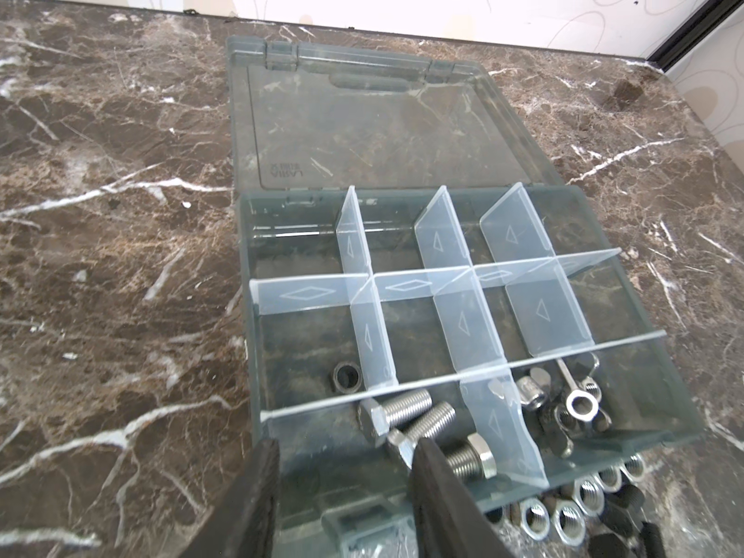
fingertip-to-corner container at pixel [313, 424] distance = 12.1 cm
